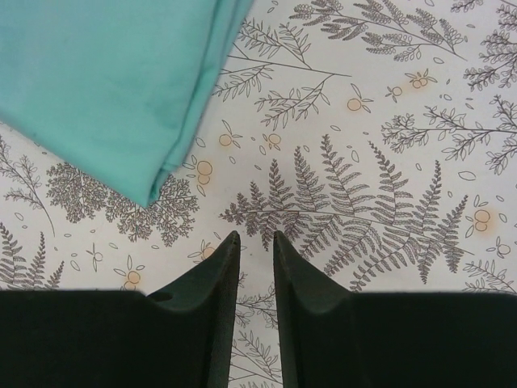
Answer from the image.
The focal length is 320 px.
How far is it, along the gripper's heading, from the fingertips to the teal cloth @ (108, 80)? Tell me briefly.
About 10cm along the axis.

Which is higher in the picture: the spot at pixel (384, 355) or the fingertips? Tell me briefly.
The fingertips are higher in the picture.

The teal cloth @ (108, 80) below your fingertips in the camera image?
No.

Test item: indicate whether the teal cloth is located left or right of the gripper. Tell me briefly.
Hmm, left.

